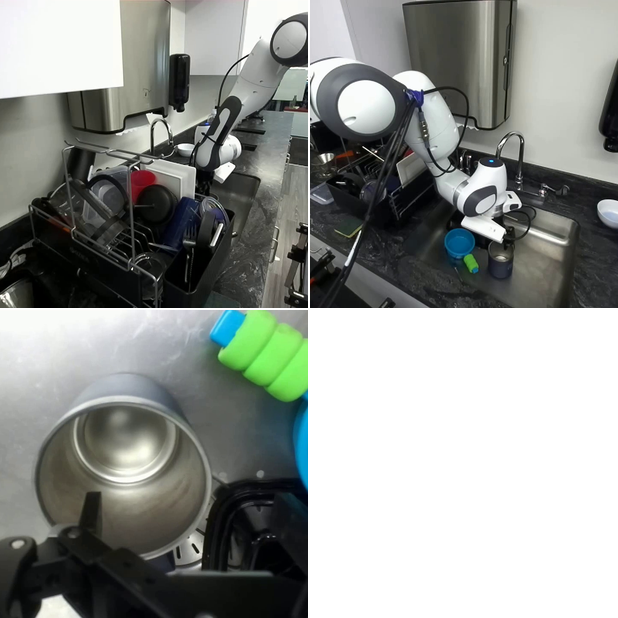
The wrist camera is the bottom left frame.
1. How far from the camera would you say the black container @ (220, 528) is?
256 mm from the camera.
2. ok so the cup @ (122, 502) and point (70, 578), which one is further away from the camera in this shot
the cup @ (122, 502)
3. What depth does the camera see point (102, 456) at?
Its depth is about 239 mm.
4. Does point (219, 469) appear closer to the camera than point (250, 325) in this picture?
no
